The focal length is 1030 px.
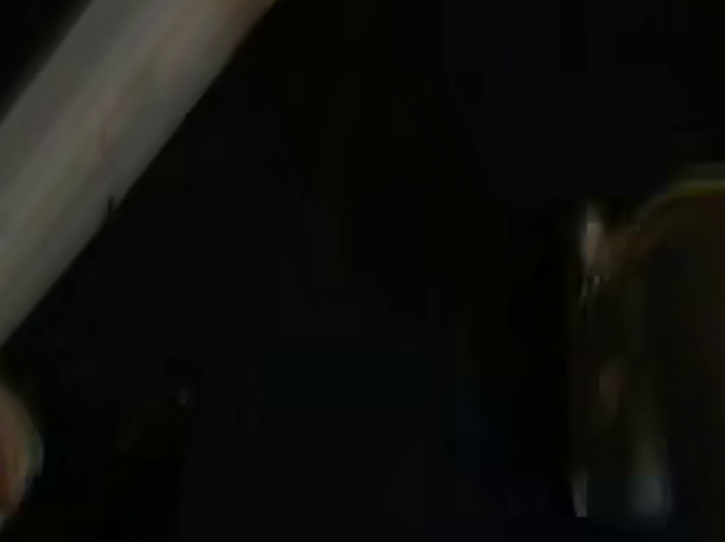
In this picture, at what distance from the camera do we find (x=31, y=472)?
0.52 m

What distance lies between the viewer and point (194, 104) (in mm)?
478

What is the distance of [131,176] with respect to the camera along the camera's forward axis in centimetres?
48.7

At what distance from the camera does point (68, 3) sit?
502mm

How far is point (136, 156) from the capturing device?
0.48m

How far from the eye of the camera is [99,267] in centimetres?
54.1
